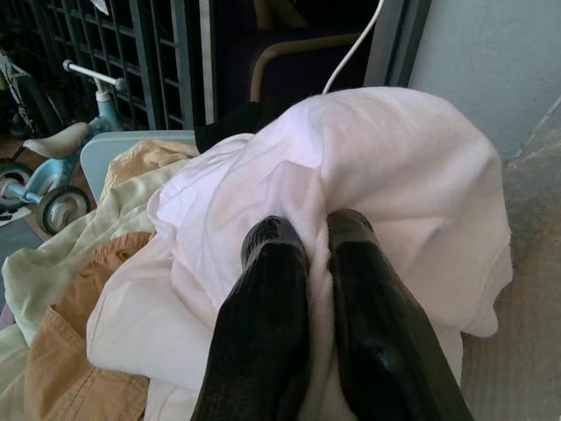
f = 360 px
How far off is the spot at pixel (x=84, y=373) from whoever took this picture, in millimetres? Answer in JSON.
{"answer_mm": 225}
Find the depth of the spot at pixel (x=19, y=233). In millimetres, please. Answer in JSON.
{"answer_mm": 1172}
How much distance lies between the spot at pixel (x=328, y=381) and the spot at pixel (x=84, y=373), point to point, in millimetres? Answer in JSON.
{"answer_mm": 221}
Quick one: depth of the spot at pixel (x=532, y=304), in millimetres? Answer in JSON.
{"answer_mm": 225}
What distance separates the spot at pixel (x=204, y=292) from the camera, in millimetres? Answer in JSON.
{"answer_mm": 140}
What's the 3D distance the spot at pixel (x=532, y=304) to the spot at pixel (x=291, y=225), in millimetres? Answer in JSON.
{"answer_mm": 219}
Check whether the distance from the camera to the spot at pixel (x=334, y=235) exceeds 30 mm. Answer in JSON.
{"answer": true}
